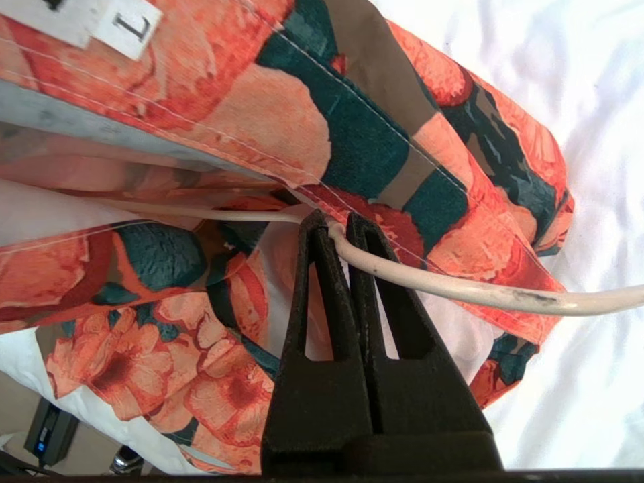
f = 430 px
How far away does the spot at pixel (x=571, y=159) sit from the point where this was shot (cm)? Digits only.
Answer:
32.2
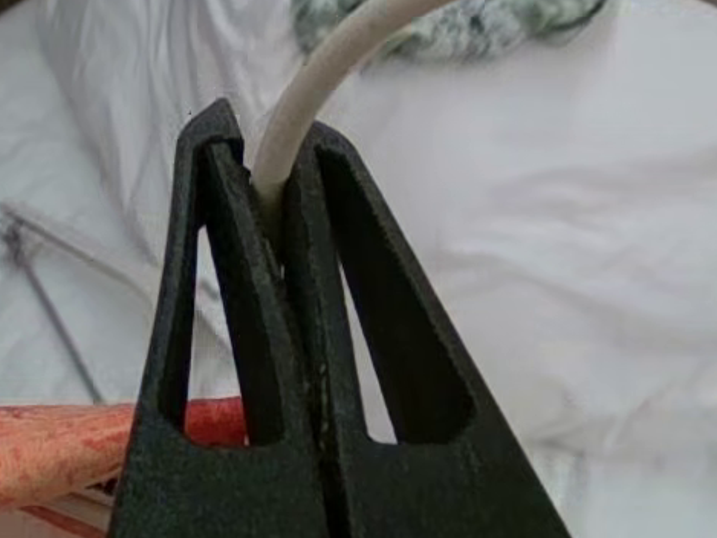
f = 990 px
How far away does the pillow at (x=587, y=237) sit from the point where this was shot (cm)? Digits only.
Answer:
102.7
